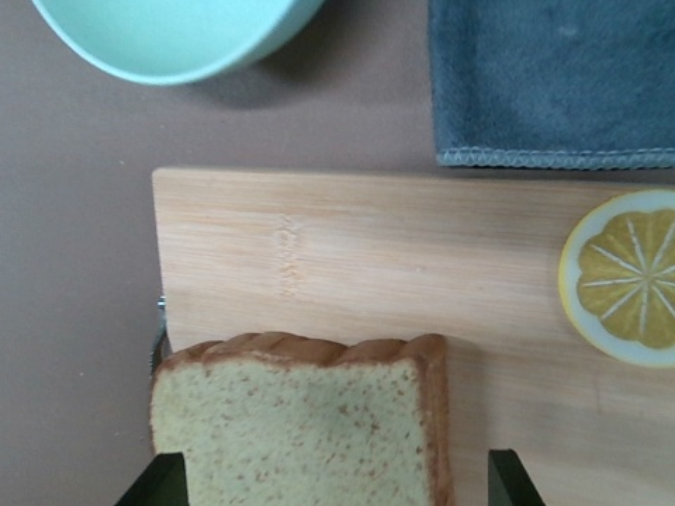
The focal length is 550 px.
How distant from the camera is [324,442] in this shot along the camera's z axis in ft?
0.724

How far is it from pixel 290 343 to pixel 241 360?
0.85 inches

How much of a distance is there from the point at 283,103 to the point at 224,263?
74 mm

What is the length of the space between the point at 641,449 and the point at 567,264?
0.072m

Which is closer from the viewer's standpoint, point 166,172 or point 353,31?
point 353,31

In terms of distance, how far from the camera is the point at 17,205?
0.309m

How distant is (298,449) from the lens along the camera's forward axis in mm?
227

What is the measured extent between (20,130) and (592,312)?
29.0cm

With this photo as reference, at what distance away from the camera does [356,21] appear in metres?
0.206

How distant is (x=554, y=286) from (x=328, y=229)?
0.088 meters

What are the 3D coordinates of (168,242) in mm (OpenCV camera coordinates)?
(-77, -5, 254)

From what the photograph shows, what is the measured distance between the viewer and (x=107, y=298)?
29.5 centimetres

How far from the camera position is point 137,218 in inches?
10.80

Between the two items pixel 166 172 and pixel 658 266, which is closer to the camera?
pixel 658 266

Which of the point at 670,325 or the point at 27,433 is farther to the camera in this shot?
the point at 27,433

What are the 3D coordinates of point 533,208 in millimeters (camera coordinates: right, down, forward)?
(67, -15, 182)

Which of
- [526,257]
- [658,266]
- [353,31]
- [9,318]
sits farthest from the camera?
[9,318]

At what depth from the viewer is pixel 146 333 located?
289 millimetres

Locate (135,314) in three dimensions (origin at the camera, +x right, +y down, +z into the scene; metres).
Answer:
(-0.104, 0.032, 0.289)

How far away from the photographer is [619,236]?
0.169 metres

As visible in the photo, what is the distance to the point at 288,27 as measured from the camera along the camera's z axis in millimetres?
174

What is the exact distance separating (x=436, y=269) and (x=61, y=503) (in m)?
0.304

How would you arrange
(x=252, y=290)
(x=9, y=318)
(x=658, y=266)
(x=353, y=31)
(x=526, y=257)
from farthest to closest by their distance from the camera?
1. (x=9, y=318)
2. (x=252, y=290)
3. (x=353, y=31)
4. (x=526, y=257)
5. (x=658, y=266)
